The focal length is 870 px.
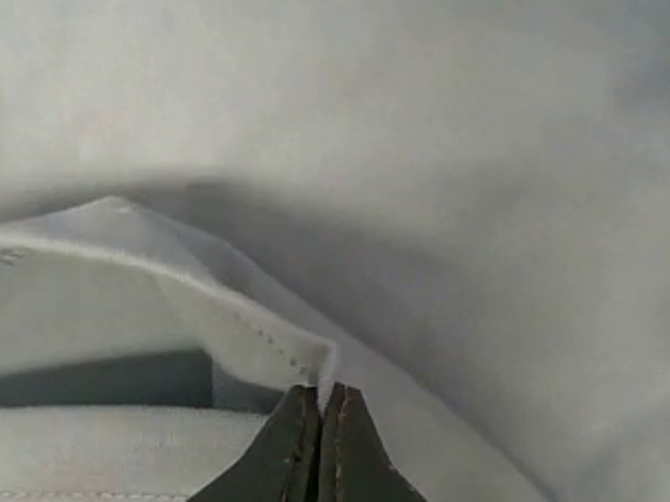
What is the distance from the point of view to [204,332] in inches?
7.62

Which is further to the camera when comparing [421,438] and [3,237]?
[421,438]

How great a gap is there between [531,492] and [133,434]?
9.7cm

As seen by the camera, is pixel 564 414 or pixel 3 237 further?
pixel 564 414

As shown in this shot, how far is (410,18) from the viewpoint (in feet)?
0.573

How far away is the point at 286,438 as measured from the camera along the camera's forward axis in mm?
116

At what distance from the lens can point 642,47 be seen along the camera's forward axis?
17.0 centimetres

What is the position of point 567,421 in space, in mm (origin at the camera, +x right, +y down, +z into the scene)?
(55, 41, 202)

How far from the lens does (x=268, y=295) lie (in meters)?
0.195

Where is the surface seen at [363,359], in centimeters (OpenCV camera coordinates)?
(0.7, 2.5, 20.1)

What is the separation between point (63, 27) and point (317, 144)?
2.30 inches

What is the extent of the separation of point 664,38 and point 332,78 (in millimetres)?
66

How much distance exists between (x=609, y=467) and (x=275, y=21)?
0.423 feet

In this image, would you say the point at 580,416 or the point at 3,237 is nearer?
the point at 3,237

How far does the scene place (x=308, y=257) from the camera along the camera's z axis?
7.76 inches

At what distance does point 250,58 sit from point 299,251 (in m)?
0.043

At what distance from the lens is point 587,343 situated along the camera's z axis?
0.637ft

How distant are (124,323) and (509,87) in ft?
0.324

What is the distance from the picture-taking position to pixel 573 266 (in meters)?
0.188

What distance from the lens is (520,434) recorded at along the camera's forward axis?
0.205 m

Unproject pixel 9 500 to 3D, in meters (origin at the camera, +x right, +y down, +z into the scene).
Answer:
(-0.068, 0.053, 0.180)
